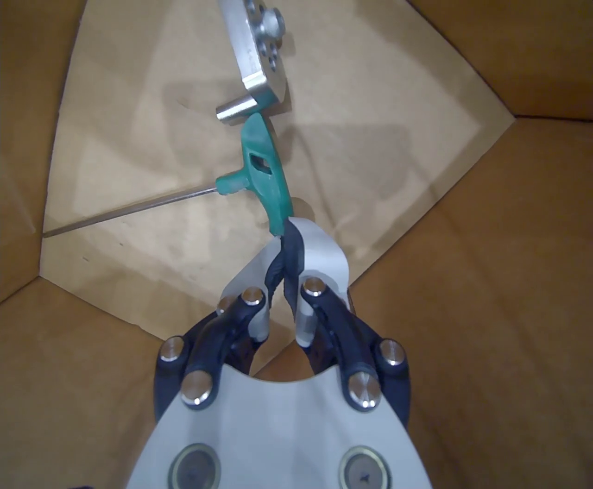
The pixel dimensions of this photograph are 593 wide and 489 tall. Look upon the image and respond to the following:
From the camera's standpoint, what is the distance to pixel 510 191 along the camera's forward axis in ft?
0.34

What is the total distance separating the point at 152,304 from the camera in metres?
0.18

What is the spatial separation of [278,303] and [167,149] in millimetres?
129

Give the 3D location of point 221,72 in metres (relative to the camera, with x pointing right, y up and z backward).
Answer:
(-0.033, 0.080, -0.104)

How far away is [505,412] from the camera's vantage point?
0.07 metres

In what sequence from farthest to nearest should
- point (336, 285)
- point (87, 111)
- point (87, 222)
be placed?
point (87, 222) → point (87, 111) → point (336, 285)

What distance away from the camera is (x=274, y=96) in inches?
3.61

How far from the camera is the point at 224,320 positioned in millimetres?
73

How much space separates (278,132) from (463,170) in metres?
0.11

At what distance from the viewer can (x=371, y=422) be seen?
0.05 metres

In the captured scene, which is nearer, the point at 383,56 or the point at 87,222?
the point at 383,56

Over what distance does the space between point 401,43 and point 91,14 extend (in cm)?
14.9

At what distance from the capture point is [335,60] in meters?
0.10

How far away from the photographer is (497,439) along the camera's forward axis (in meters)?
0.07

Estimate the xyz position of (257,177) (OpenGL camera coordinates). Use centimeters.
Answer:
(-1.6, 2.8, -10.7)

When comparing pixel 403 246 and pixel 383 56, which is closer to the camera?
pixel 383 56

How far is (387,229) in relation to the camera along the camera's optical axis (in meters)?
0.14

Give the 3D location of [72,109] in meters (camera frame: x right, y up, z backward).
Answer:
(-0.120, 0.071, -0.113)

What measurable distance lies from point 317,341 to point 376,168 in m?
0.10

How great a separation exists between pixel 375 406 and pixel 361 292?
0.12m

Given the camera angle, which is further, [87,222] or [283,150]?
[87,222]

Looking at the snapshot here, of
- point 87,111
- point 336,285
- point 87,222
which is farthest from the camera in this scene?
point 87,222

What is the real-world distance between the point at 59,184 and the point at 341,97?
0.587 ft
